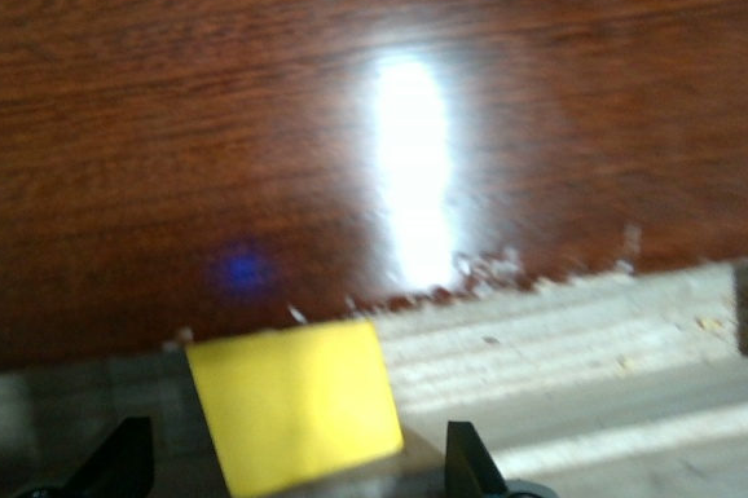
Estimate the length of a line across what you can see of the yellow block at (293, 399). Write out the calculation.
Actual size ≈ 5.3 cm
Edge pixels: (208, 426), (385, 372)
Size in the image = √((385 − 208)² + (426 − 372)²) = 185 px
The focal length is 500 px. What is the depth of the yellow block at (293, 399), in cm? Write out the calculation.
Depth = focal length × actual size / size in the image = 500 × 5.3 / 185 = 14.3 cm
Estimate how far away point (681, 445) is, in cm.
15.4
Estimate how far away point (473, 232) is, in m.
0.10
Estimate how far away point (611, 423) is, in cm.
16.4
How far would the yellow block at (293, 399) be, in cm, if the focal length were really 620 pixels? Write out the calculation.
Depth = focal length × actual size / size in the image = 620 × 5.3 / 185 = 17.8 cm
